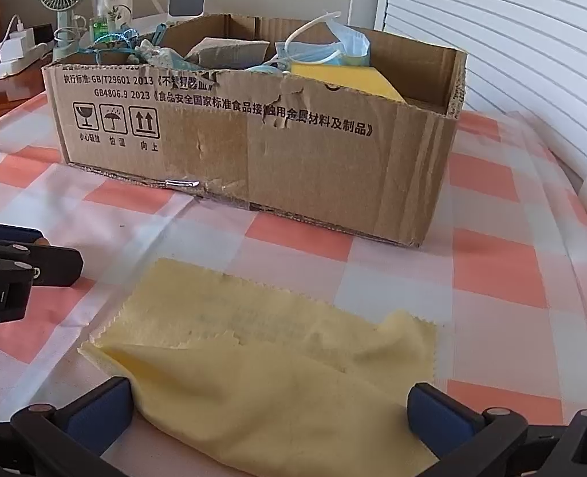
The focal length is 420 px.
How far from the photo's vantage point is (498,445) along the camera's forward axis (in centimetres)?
7.0

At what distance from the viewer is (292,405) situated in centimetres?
13.1

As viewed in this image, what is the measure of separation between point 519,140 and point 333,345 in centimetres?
34.7

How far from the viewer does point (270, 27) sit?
0.415 m

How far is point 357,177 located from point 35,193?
0.685ft

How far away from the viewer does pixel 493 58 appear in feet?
1.685

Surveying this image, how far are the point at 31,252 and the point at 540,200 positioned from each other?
0.333 meters

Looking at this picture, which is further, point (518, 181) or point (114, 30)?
point (114, 30)

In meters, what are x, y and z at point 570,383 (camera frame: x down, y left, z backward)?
(0.063, -0.130, -0.160)

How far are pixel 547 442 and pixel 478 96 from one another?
591 mm

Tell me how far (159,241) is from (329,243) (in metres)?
0.090

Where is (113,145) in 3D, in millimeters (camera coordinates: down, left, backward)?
(-61, 113, -251)

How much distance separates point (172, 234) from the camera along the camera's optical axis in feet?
0.732

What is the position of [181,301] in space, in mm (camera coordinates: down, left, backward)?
(26, 47, -173)

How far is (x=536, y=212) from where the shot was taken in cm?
27.7

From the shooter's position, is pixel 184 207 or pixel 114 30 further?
pixel 114 30

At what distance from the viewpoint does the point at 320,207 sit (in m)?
0.225

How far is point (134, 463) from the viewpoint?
0.400 ft

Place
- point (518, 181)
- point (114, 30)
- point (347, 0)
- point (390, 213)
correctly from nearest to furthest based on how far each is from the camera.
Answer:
point (390, 213)
point (518, 181)
point (114, 30)
point (347, 0)

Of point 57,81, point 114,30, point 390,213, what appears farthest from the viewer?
point 114,30

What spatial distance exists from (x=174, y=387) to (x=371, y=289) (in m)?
0.108

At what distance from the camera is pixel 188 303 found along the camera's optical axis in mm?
170

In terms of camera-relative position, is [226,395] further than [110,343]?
No
